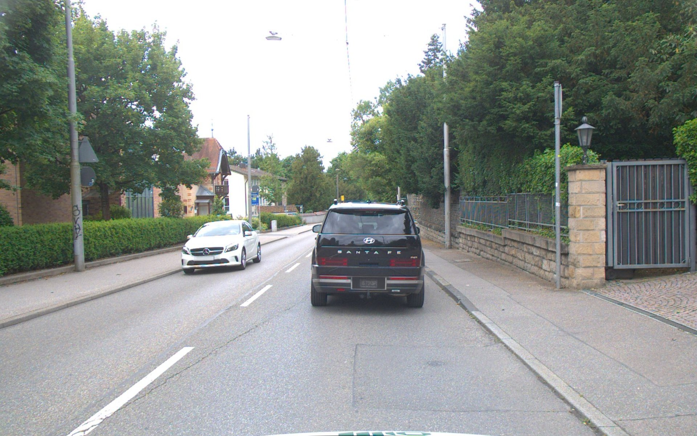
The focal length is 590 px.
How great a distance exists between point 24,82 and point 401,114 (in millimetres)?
18752

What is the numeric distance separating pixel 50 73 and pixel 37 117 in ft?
5.69

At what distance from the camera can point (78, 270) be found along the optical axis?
57.1 feet

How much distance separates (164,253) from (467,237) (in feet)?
43.0

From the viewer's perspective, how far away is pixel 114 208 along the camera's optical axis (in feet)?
106

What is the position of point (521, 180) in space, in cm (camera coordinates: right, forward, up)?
(393, 1375, 75)

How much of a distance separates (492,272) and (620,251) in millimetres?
3998

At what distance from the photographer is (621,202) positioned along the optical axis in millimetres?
10331

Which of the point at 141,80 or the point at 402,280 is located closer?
the point at 402,280

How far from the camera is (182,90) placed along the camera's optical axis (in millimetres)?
31731

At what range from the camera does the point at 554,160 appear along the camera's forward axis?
11317mm

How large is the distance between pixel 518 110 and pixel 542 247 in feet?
9.08

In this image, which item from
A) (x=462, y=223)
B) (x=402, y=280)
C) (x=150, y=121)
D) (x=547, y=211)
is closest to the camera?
(x=402, y=280)

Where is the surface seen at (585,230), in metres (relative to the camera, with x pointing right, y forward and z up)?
(4.05, 10.28, -0.27)

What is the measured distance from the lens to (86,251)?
62.3 feet

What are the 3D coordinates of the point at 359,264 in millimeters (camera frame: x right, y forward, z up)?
(86, 8778, -718)

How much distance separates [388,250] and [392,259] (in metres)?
0.14

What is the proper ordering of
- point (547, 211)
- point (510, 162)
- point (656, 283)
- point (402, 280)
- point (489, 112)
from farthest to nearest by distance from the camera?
point (510, 162) > point (489, 112) > point (547, 211) > point (656, 283) > point (402, 280)

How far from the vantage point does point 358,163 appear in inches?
2313

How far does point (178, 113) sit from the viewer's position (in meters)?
28.5

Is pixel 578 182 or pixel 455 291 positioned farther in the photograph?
pixel 455 291

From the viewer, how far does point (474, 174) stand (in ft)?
64.9

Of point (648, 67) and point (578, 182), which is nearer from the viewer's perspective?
point (578, 182)
